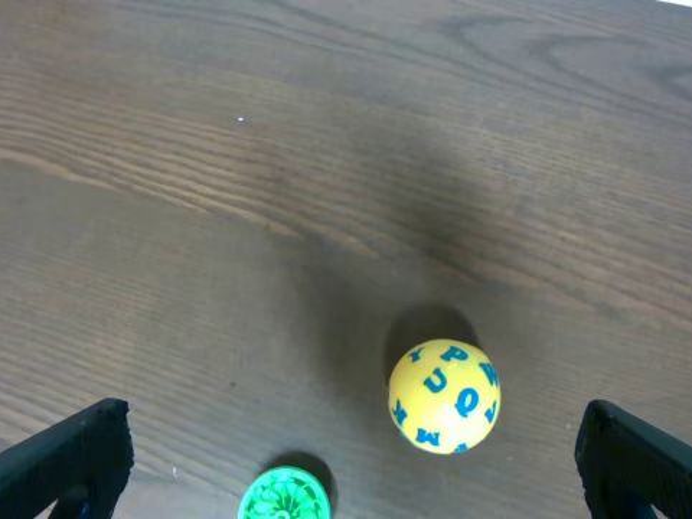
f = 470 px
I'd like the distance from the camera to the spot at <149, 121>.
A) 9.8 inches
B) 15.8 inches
B) 15.8 inches
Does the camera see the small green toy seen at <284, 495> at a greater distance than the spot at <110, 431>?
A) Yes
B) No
A) Yes
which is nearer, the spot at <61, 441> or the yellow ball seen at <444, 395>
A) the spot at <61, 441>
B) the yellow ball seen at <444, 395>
A) the spot at <61, 441>
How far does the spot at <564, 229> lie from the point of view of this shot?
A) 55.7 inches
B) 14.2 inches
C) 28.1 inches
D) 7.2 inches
B) 14.2 inches
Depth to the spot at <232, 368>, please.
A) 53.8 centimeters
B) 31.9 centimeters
B) 31.9 centimeters
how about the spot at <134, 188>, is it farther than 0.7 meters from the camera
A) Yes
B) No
B) No
